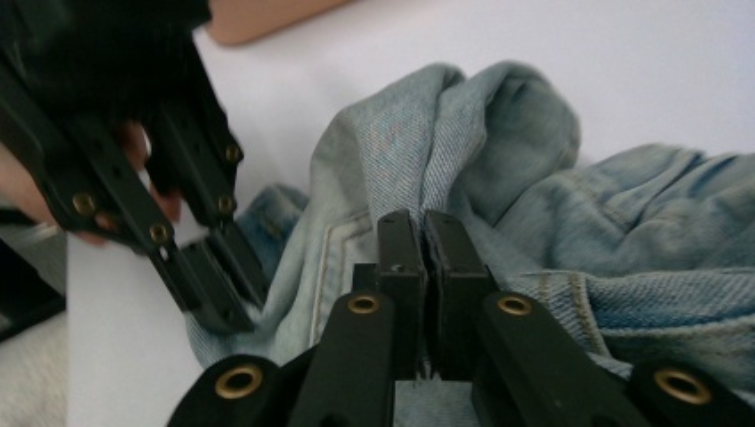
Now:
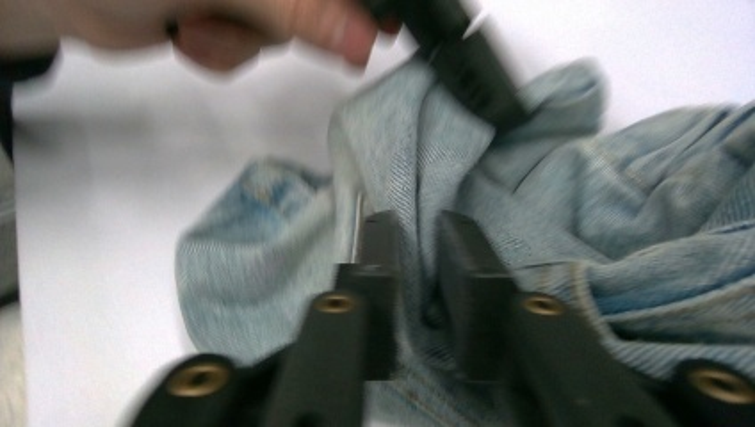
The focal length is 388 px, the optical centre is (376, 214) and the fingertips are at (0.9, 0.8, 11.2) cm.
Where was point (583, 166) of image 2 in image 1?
[563, 199]
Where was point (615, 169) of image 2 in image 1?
[595, 204]
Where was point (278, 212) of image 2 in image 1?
[282, 244]
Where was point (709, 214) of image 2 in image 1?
[699, 261]
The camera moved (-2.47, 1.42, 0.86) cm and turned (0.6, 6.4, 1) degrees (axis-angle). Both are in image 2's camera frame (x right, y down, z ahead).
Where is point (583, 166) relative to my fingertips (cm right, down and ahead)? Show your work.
In image 1: (563, 199)
Lens distortion: small
Corrected for the turn = (563, 199) rotated by (-0.6, -6.4, -1) degrees = (512, 201)
Parallax in x = 512 − 583 = -71 px
Pixels from centre = 512 − 376 = 136 px
Depth = (focal length × move right − pixels from centre × move ahead) ÷ parallax = (388 × (-2.47) − 136 × 0.86) ÷ (-71) = (-958.36 − 116.96) ÷ (-71) = -1075.32 ÷ (-71) = 15.1 cm
Right of the camera = (x − centre x) × depth ÷ focal length = (583 − 376) × 15.1 ÷ 388 = 8.1 cm
Down from the camera = (y − centre y) × depth ÷ focal length = (166 − 214) × 15.1 ÷ 388 = -1.9 cm
From the fingertips = (right, down, depth) − fingertips = (8.1, -1.9, 15.1) − (0.9, 0.8, 11.2) = (7.2, -2.7, 3.9) cm
Between the fingers? no
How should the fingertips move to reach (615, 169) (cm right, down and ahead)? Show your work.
In image 1: (595, 204)
Lens distortion: small
Corrected for the turn = (595, 204) rotated by (-0.6, -6.4, -1) degrees = (541, 205)
Parallax in x = 541 − 615 = -74 px
Pixels from centre = 541 − 376 = 165 px
Depth = (focal length × move right − pixels from centre × move ahead) ÷ parallax = (388 × (-2.47) − 165 × 0.86) ÷ (-74) = (-958.36 − 141.9) ÷ (-74) = -1100.26 ÷ (-74) = 14.9 cm
Right of the camera = (x − centre x) × depth ÷ focal length = (615 − 376) × 14.9 ÷ 388 = 9.2 cm
Down from the camera = (y − centre y) × depth ÷ focal length = (169 − 214) × 14.9 ÷ 388 = -1.7 cm
From the fingertips = (right, down, depth) − fingertips = (9.2, -1.7, 14.9) − (0.9, 0.8, 11.2) = (8.3, -2.5, 3.7) cm
Between the fingers? no
